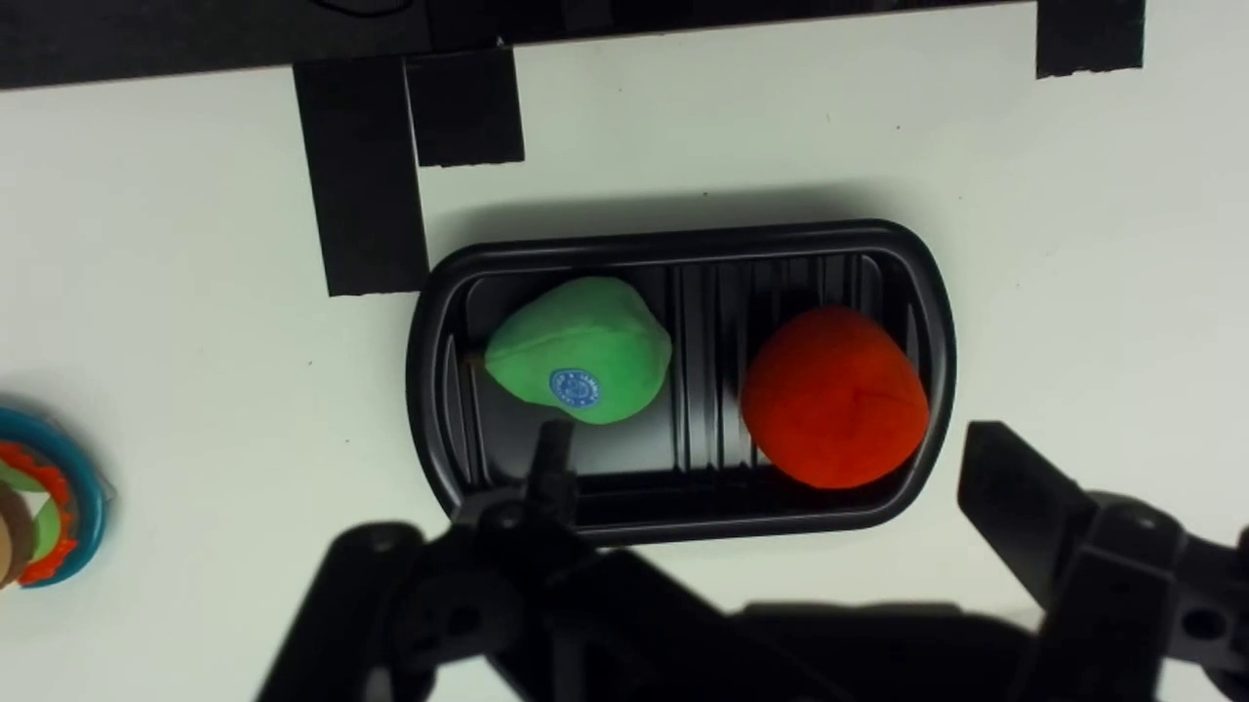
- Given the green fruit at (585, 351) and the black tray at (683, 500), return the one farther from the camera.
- Checking the green fruit at (585, 351) against the black tray at (683, 500), the farther from the camera turns out to be the black tray.
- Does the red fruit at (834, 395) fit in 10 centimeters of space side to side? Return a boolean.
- True
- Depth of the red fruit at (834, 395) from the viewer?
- The red fruit at (834, 395) lies at roughly 11.8 inches from the camera.
